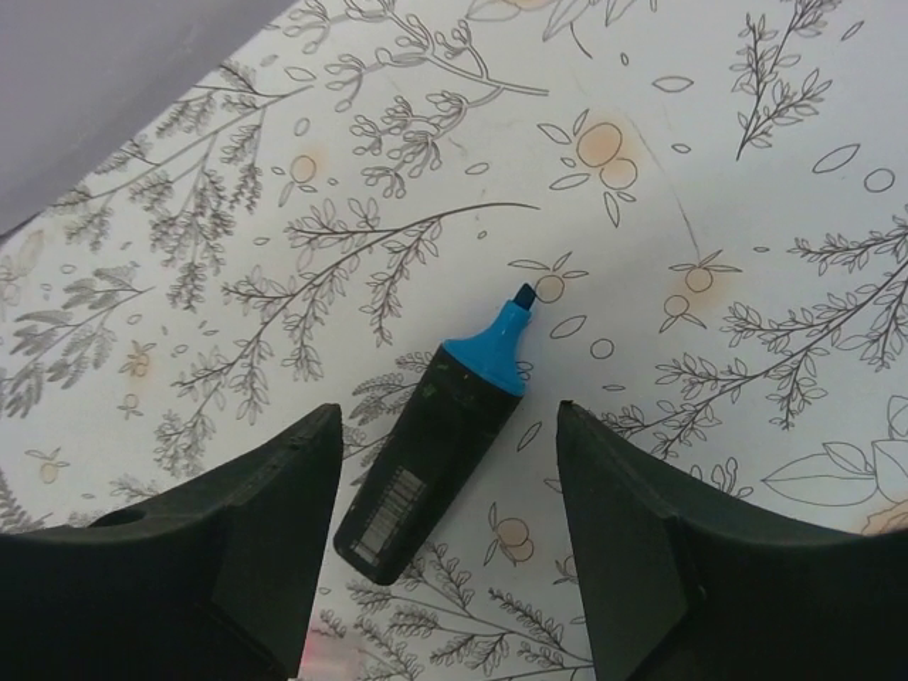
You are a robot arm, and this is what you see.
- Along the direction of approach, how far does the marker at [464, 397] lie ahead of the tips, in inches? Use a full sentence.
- Measured along the approach axis, the fingertips are short of the marker at [464, 397] by 0.2 inches.
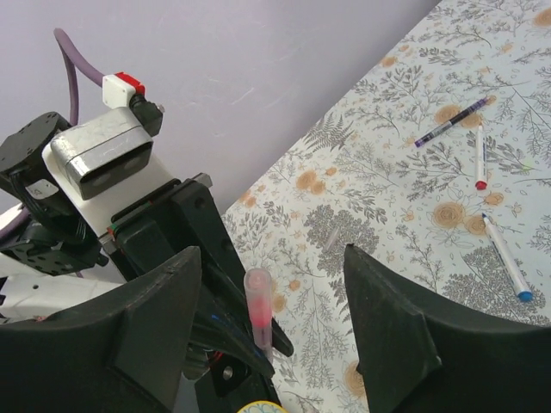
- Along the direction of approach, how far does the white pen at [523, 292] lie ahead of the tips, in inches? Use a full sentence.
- Measured along the approach axis, the fingertips are short of the white pen at [523, 292] by 3.0 inches.
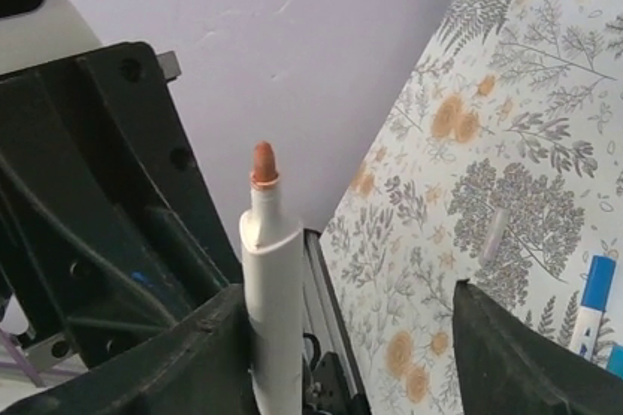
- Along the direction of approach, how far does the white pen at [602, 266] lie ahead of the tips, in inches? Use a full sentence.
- Measured along the approach axis, the fingertips are short of the white pen at [602, 266] by 4.4 inches.
